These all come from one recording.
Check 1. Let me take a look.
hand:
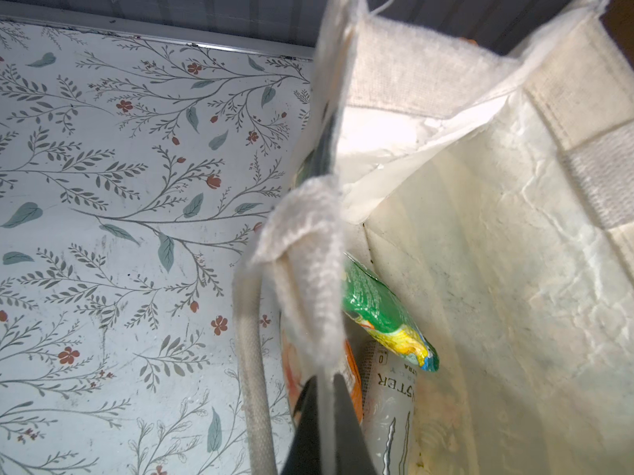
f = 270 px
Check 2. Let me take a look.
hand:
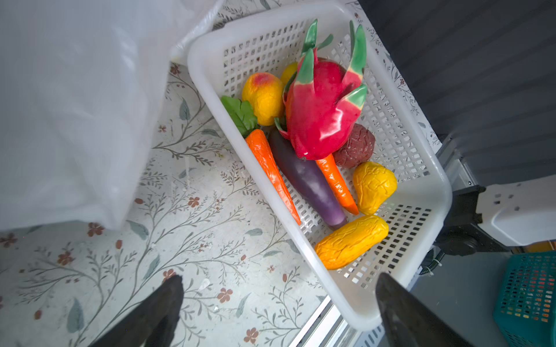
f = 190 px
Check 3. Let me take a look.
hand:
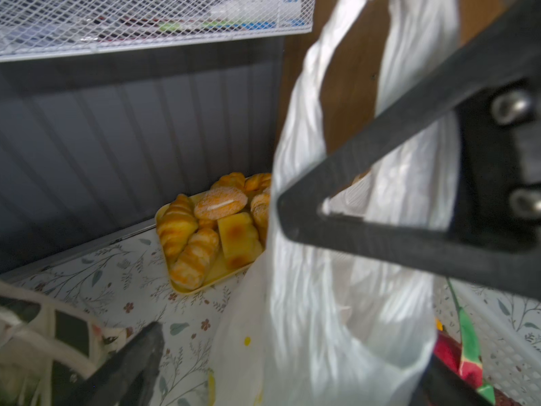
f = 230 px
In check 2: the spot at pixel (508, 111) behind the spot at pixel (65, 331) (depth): 0.232 meters
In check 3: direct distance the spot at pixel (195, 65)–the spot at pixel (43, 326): 0.389 meters
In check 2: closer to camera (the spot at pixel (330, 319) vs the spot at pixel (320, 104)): the spot at pixel (320, 104)
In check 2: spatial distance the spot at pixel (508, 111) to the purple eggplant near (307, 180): 0.510 meters
